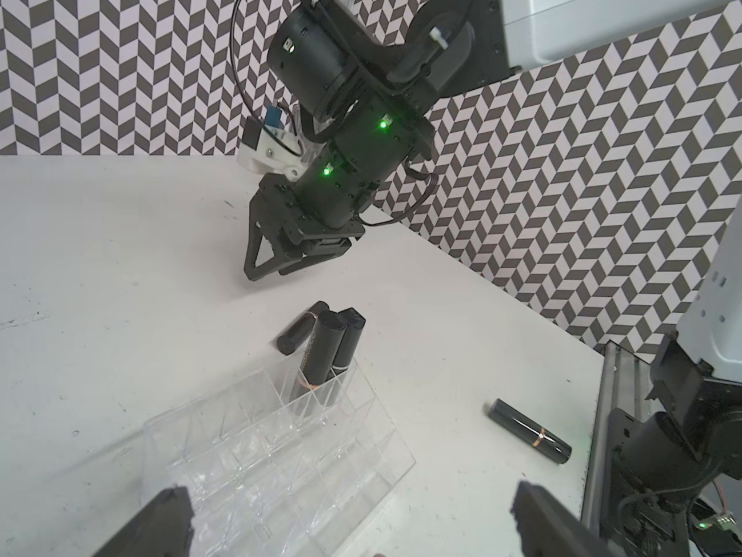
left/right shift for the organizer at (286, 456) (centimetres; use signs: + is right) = -3.6
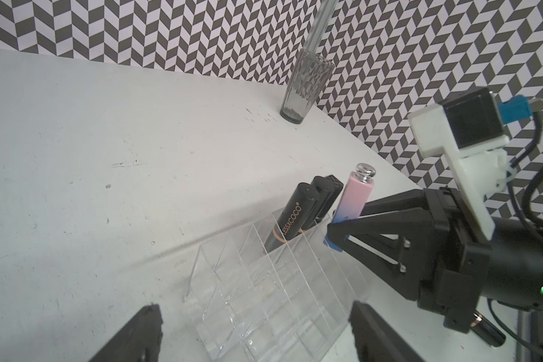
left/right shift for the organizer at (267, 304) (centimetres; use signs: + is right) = 2.1
